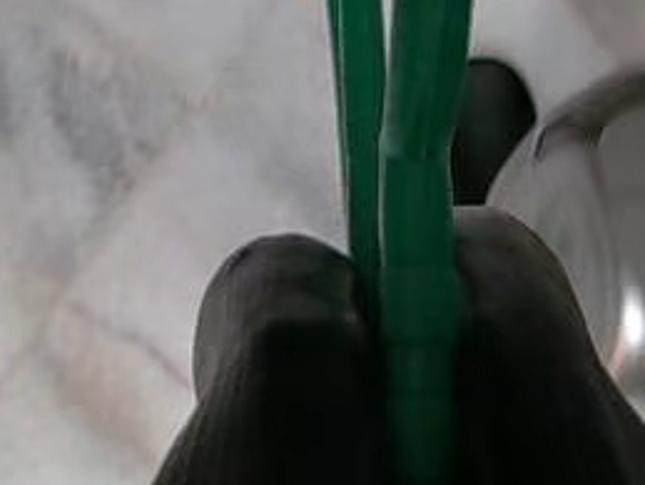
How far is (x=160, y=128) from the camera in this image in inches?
24.45

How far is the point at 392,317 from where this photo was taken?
73mm

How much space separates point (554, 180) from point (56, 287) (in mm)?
427

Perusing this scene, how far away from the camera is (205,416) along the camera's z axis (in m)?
0.069

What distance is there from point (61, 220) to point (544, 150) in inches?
15.33

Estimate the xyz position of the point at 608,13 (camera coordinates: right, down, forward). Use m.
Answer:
(0.172, -0.138, 0.602)

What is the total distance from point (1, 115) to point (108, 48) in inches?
3.16

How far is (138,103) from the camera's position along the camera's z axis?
2.028 feet

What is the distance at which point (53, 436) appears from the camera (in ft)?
2.204

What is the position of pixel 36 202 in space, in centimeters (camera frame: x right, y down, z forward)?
(-18.1, -2.6, 63.4)

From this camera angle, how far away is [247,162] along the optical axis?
24.59 inches

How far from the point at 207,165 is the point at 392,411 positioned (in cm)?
56.4

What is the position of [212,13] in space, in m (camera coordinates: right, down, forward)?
(-0.066, -0.139, 0.604)

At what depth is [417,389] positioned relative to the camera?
7.0 cm

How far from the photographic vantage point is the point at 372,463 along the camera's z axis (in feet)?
0.215

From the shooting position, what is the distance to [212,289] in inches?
3.50
